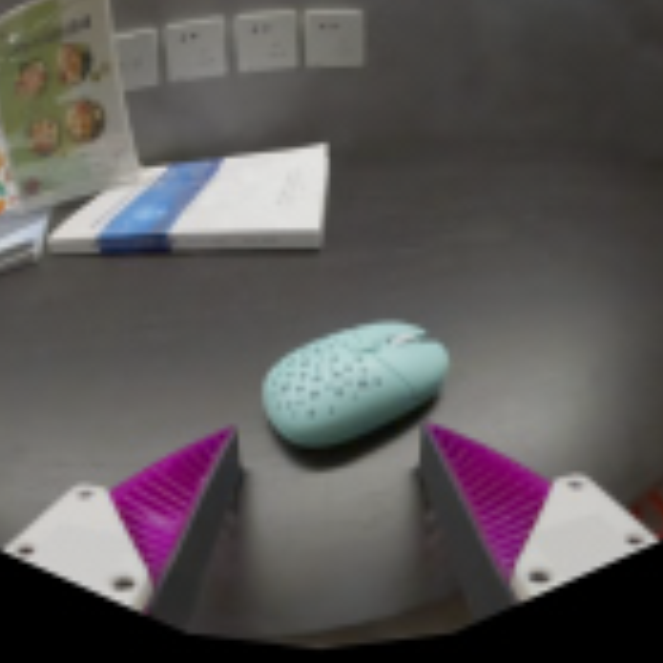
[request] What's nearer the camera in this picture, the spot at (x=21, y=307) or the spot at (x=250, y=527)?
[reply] The spot at (x=250, y=527)
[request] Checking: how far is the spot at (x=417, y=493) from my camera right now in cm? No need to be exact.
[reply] Roughly 18 centimetres
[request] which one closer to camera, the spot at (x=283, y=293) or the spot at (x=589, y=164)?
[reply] The spot at (x=283, y=293)
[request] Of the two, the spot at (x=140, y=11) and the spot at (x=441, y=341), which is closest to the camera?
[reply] The spot at (x=441, y=341)
